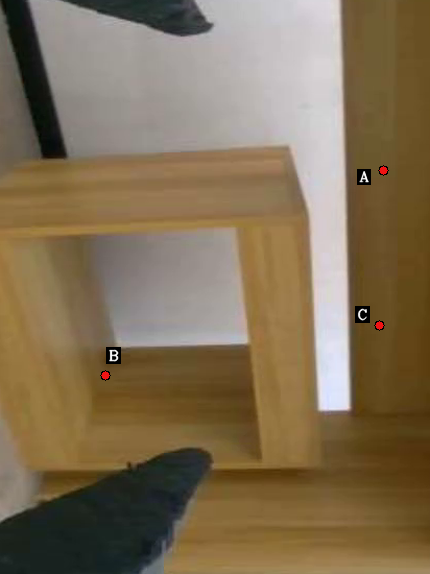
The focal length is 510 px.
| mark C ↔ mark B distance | 0.53 m |
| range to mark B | 1.34 m |
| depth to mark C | 1.18 m |
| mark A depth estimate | 0.98 m |
